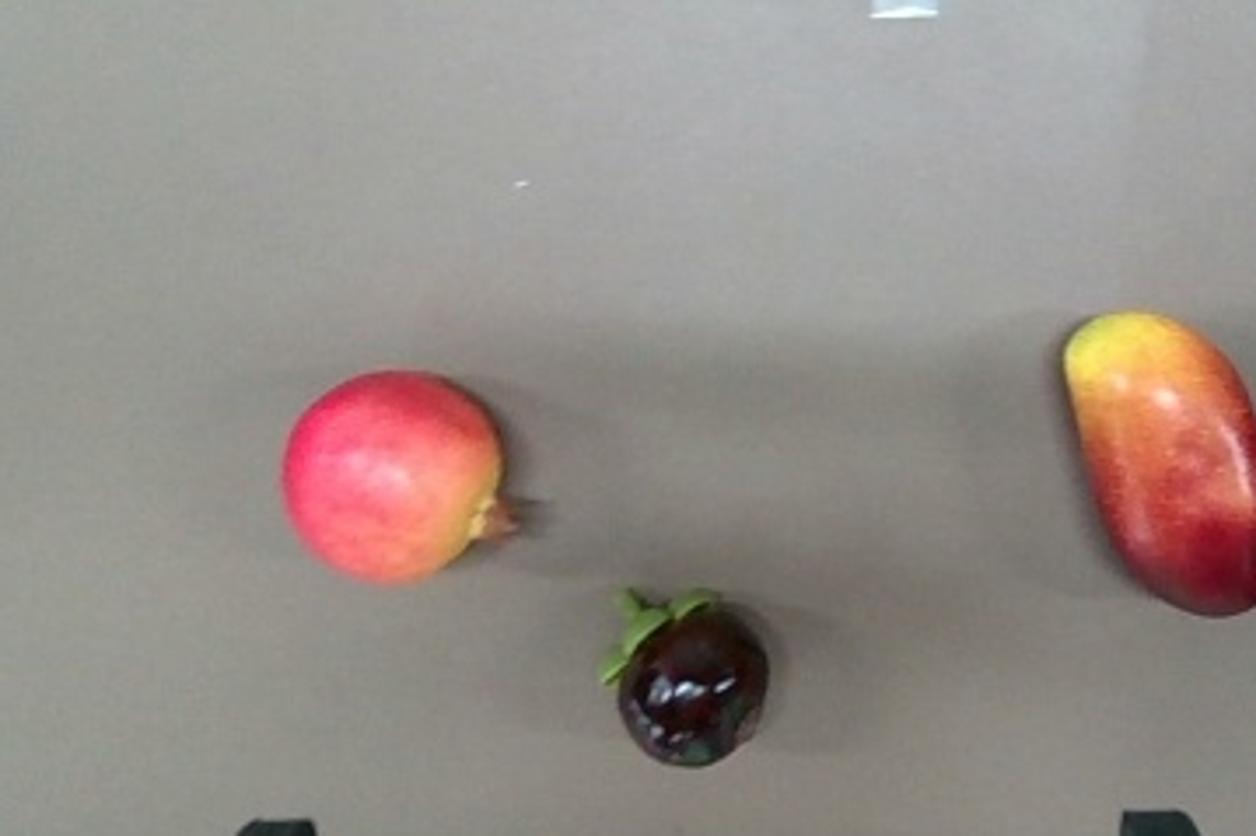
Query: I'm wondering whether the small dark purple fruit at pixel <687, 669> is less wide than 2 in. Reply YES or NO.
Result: NO
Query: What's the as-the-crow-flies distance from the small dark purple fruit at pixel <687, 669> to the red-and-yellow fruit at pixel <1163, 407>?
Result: It comes to 7.9 in.
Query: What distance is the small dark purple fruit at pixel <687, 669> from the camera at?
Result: Depth: 20.1 in.
